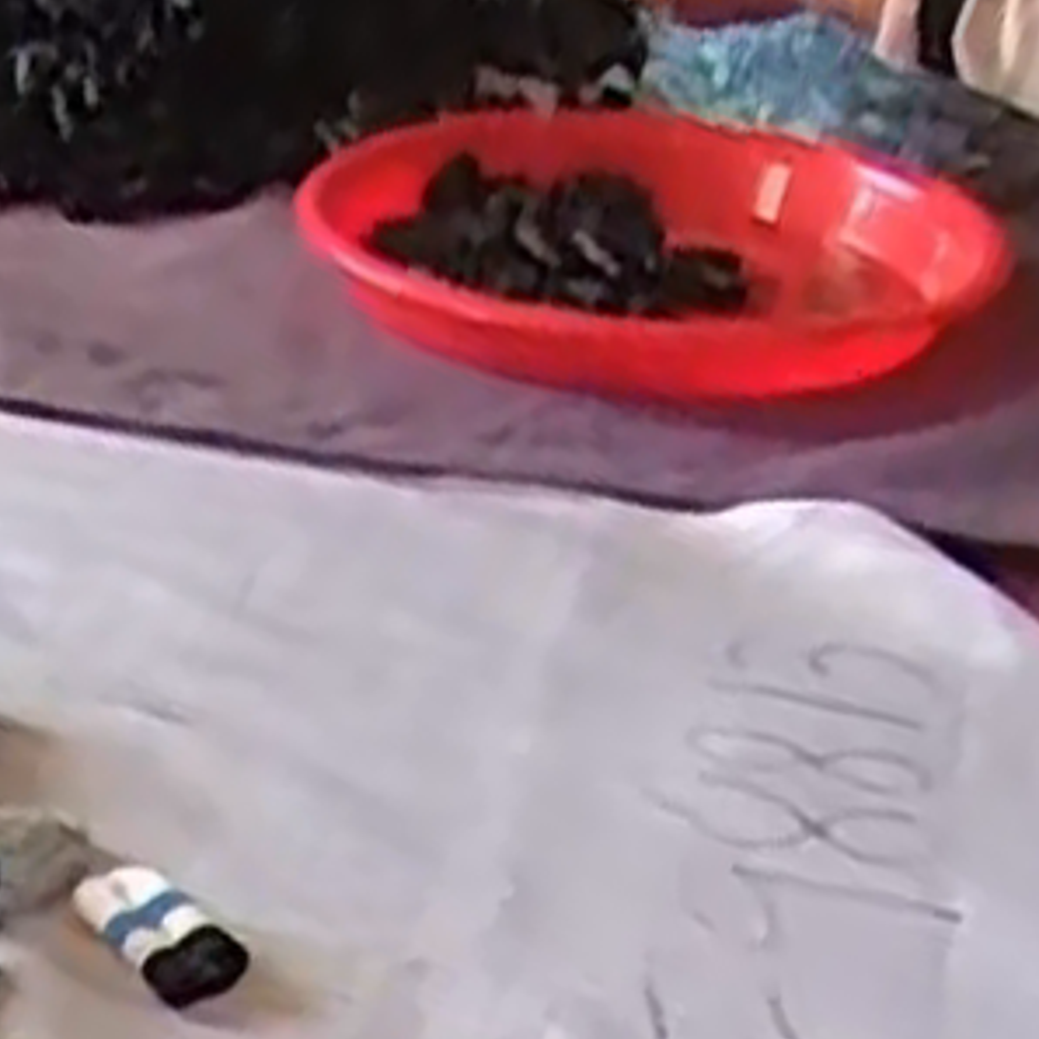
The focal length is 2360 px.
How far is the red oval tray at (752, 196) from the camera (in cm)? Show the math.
Edge pixels: (296, 201), (988, 305)
Real span ~ 23.5 cm
Span in the image = sqrt((988 - 296)**2 + (305 - 201)**2) = 700 px
Depth = focal length * real span / span in the image = 2360 * 23.5 / 700 = 79.2 cm
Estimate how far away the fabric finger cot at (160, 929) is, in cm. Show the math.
Edge pixels: (100, 871), (224, 994)
Real span ~ 3.8 cm
Span in the image = sqrt((224 - 100)**2 + (994 - 871)**2) = 175 px
Depth = focal length * real span / span in the image = 2360 * 3.8 / 175 = 51.2 cm
